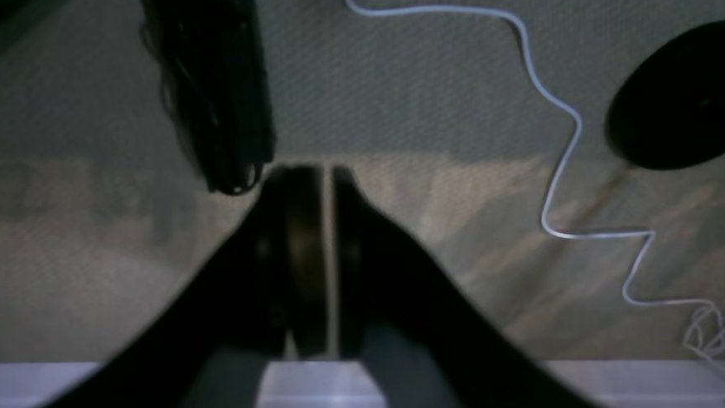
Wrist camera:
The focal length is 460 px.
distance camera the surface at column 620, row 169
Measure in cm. 76.4
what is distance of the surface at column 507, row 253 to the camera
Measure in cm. 86.0
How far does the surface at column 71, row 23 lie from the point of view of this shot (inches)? 21.1
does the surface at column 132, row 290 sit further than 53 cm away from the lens Yes.
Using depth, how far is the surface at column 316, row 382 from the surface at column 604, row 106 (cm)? 76.7
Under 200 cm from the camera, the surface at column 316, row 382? Yes.
